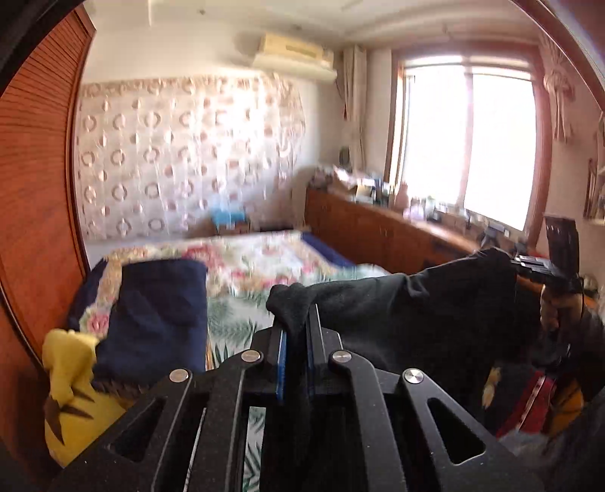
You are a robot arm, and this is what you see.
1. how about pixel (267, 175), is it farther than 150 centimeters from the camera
yes
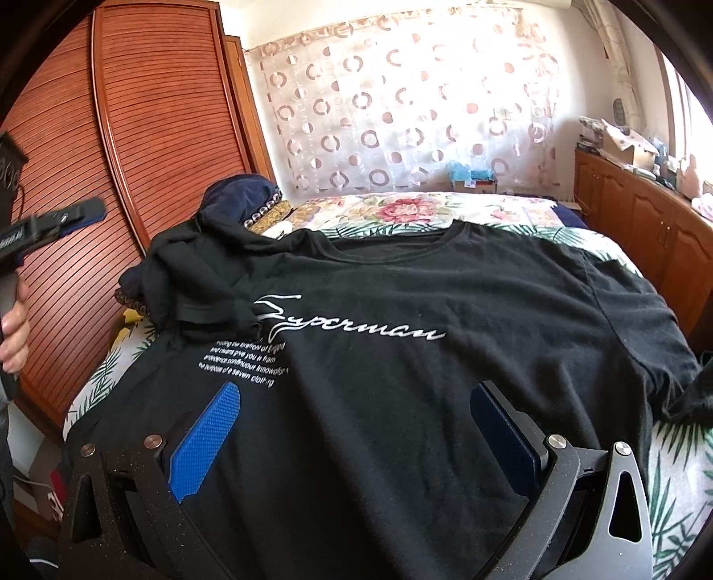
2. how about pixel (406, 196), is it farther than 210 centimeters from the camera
no
